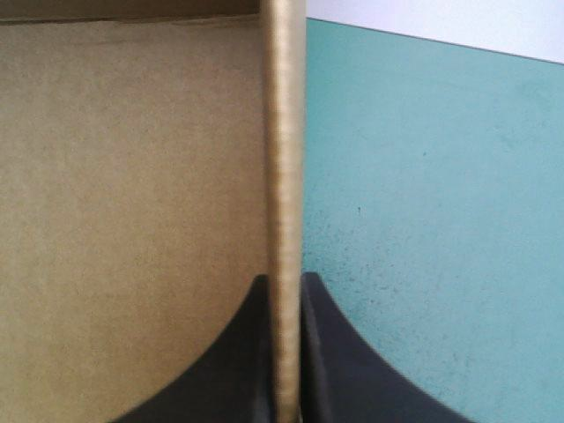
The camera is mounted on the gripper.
**Question:** 30 centimetres: is the spot at [358, 85] farther than that from the camera?
(A) No
(B) Yes
**Answer:** B

**Question:** Is the spot at [312, 366] farther from the camera than the spot at [442, 22], or is it the other way around?
(A) the spot at [442, 22]
(B) the spot at [312, 366]
**Answer:** A

**Question:** By what amount is the spot at [482, 46] deeper than the spot at [456, 382]?
(A) 11.3 centimetres
(B) 17.3 centimetres
(C) 7.3 centimetres
**Answer:** A

**Question:** Give the 3D distance separating the spot at [436, 344] and the spot at [358, 85].
(A) 43.4 centimetres
(B) 27.3 centimetres
**Answer:** B

